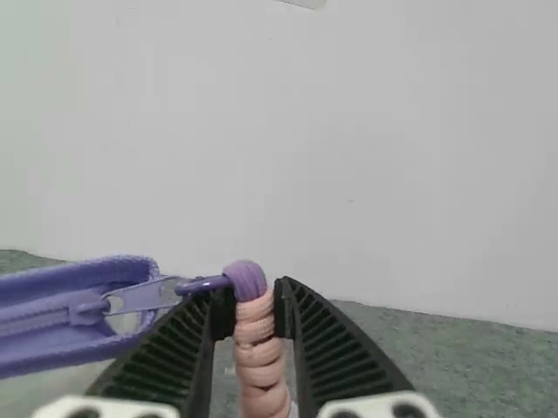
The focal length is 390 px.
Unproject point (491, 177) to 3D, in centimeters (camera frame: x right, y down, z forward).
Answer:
(24.0, -3.8, 46.5)

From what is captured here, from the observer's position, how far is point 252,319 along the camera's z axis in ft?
0.366

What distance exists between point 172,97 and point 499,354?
18.38 inches

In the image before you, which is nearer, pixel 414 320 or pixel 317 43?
pixel 317 43

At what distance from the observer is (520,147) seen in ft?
1.500

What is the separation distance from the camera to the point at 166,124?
444 millimetres

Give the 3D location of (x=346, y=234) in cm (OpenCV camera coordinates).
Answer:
(7.2, 3.1, 48.2)

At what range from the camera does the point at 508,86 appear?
17.30 inches

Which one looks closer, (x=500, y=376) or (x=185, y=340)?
(x=185, y=340)

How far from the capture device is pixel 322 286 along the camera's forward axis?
19.78 inches

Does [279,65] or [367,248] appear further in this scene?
[367,248]

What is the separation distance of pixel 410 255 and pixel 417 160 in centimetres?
11.9

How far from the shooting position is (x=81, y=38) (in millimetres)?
420

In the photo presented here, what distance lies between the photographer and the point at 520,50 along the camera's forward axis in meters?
0.430

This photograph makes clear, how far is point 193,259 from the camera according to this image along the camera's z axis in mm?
489

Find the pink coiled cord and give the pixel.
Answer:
(255, 349)

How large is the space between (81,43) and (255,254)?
0.993ft

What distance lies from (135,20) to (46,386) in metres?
0.357
